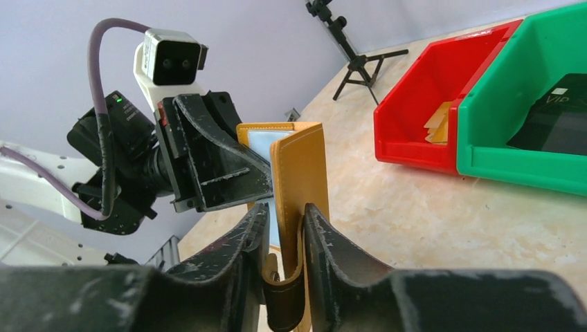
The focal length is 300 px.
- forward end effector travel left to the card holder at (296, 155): 1.4 cm
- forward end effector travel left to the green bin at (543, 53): 22.1 cm
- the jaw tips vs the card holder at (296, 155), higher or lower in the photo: lower
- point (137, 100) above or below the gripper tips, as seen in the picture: above
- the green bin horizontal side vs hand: right
